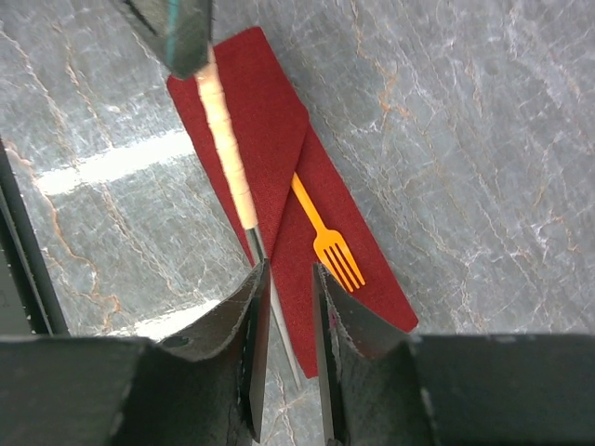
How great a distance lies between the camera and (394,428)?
4.9 cm

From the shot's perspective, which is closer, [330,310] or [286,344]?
[330,310]

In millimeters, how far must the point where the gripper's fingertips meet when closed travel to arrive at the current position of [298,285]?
122

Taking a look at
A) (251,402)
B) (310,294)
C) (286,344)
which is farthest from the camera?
(286,344)

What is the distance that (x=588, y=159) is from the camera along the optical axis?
1.082 ft

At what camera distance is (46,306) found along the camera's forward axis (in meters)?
0.279

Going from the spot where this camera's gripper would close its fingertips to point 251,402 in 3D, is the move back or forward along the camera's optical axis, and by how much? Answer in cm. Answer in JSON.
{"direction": "back", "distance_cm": 5.3}

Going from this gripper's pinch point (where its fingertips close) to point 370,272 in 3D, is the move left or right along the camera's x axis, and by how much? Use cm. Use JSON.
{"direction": "right", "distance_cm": 5.8}

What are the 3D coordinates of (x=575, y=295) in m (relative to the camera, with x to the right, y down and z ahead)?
(0.256, 0.066, 0.329)

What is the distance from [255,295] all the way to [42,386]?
0.261ft

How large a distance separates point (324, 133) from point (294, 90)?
4.4 cm

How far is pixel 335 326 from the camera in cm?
8.9

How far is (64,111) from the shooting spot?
0.278m

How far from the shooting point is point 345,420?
73mm

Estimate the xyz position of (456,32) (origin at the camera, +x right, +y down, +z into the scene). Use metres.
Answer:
(0.139, -0.166, 0.313)

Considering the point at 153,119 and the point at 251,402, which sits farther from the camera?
the point at 153,119

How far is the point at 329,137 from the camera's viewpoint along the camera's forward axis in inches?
11.85

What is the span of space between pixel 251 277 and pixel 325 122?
20.3 cm

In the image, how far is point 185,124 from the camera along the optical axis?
27.0 cm

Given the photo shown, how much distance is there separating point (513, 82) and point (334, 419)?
342 millimetres

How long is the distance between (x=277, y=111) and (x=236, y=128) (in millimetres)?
32

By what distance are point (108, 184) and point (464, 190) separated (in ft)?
0.967

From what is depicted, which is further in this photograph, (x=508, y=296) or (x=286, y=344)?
(x=508, y=296)

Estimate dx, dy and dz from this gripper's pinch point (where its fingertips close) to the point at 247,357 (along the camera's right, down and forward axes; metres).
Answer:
(-0.010, 0.013, -0.057)

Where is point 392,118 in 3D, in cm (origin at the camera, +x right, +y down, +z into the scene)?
(8.2, -8.9, 30.7)

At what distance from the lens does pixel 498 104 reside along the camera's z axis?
1.045ft

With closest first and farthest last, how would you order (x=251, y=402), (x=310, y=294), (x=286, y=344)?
(x=251, y=402)
(x=310, y=294)
(x=286, y=344)
